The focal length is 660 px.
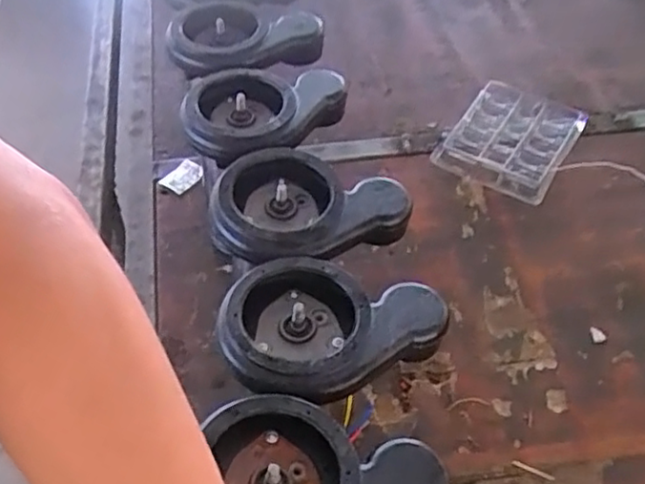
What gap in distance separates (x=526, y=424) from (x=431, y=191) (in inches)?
12.41

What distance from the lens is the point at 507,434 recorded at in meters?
0.640

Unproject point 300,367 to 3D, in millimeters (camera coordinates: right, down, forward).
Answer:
(-16, 88, 460)

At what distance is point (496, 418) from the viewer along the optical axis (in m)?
0.650

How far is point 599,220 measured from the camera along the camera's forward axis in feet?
2.752

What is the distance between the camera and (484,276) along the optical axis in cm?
76.0

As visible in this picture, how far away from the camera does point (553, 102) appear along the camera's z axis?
94.9 cm

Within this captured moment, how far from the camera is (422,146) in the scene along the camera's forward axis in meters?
0.893

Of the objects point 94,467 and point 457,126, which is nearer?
point 94,467

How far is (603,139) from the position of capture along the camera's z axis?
94.3 centimetres

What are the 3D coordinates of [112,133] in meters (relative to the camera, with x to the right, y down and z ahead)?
(-0.306, -0.158, 0.948)

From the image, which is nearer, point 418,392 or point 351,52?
point 418,392

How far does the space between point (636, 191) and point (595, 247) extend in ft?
0.396

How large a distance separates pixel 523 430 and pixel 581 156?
1.391ft

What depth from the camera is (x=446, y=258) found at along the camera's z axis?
77.0cm

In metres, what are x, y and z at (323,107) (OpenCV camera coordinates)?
(0.001, -0.134, 0.670)

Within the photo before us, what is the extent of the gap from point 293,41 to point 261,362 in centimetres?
41.8

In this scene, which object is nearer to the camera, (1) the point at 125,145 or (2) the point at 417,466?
(2) the point at 417,466

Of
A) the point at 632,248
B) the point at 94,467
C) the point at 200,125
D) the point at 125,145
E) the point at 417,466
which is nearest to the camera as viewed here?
the point at 94,467

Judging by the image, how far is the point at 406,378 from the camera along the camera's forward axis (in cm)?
67.6

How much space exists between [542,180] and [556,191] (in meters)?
0.026

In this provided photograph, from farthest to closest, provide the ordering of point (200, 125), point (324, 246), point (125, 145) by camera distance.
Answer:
1. point (125, 145)
2. point (200, 125)
3. point (324, 246)

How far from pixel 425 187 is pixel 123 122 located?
0.450 m
